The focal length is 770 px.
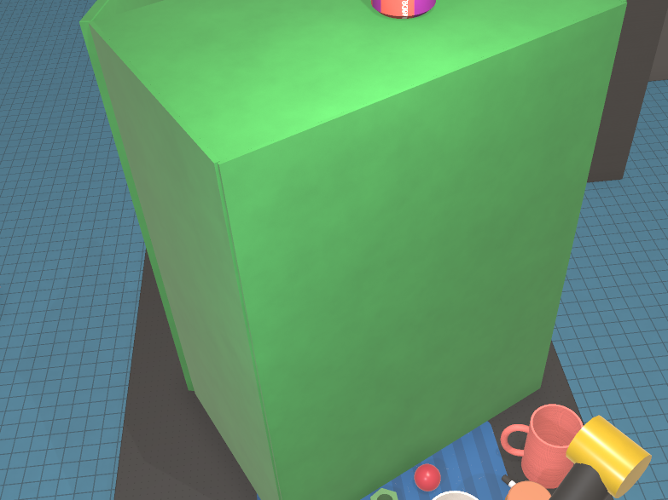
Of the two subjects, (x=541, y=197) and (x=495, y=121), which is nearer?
(x=495, y=121)

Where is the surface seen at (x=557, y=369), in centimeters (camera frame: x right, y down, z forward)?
(37.6, 20.1, 129.3)

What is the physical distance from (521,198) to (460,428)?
1.426ft

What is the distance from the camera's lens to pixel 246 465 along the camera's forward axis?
1134 millimetres

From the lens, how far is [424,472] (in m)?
1.12

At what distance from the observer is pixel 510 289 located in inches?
40.17

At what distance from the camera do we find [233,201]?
66.4 cm

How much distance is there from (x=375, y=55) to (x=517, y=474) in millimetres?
706

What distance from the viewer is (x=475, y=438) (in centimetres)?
120.3

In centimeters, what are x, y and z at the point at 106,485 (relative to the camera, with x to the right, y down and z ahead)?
(-65.0, 67.5, 219.4)

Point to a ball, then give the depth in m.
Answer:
(427,477), 1.118 m

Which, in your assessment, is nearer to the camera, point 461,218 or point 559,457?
point 461,218

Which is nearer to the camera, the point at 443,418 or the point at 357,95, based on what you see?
the point at 357,95

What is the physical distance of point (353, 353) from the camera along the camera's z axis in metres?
0.90

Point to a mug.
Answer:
[540, 453]

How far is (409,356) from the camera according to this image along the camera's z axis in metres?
0.98

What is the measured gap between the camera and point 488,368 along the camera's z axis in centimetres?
112.0

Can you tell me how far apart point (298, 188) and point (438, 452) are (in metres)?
0.64
